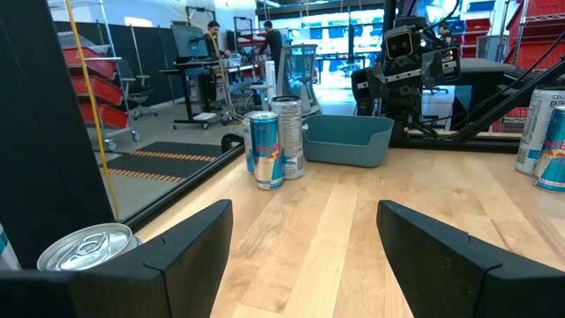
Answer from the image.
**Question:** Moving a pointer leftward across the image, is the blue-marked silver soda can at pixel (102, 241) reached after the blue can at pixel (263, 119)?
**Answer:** yes

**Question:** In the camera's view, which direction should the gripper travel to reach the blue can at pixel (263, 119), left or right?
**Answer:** left

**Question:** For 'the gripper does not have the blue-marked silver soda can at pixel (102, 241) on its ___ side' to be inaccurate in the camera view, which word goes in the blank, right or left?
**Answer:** left

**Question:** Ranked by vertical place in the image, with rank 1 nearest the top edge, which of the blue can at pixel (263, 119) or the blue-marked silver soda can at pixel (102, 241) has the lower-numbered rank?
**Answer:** the blue can

